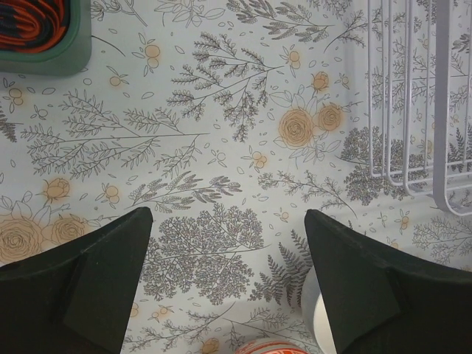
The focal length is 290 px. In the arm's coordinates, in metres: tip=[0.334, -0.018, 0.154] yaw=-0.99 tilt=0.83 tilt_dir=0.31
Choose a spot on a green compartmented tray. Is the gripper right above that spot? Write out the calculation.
Green compartmented tray: at (63, 60)
Going straight down, the gripper lands at: (189, 186)
Offset right in the picture ≈ -0.091 m
Offset up in the picture ≈ 0.092 m
Picture right, in the arm's axes = (cos(yaw), sin(yaw)) = (cos(-0.99), sin(-0.99)) = (0.549, -0.836)
Picture up, in the arm's axes = (-sin(yaw), cos(yaw)) = (0.836, 0.549)
Move = offset right × picture right + offset up × picture up = -0.091 × (0.549, -0.836) + 0.092 × (0.836, 0.549) = (0.027, 0.127) m
Target = tip + move = (0.334, -0.018) + (0.027, 0.127) = (0.361, 0.109) m
Length of the move = √(0.027² + 0.127²) = 0.130 m
Lined up (within 0.02 m)? 0.130 ≥ 0.02, so no
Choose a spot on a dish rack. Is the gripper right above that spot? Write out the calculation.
Dish rack: at (418, 46)
Going straight down, the gripper lands at: (189, 186)
Offset right in the picture ≈ 0.262 m
Offset up in the picture ≈ 0.157 m
Picture right, in the arm's axes = (cos(yaw), sin(yaw)) = (cos(-0.99), sin(-0.99)) = (0.549, -0.836)
Picture up, in the arm's axes = (-sin(yaw), cos(yaw)) = (0.836, 0.549)
Move = offset right × picture right + offset up × picture up = 0.262 × (0.549, -0.836) + 0.157 × (0.836, 0.549) = (0.275, -0.133) m
Target = tip + move = (0.334, -0.018) + (0.275, -0.133) = (0.609, -0.151) m
Length of the move = √(0.275² + (-0.133)²) = 0.305 m
Lined up (within 0.02 m)? 0.305 ≥ 0.02, so no
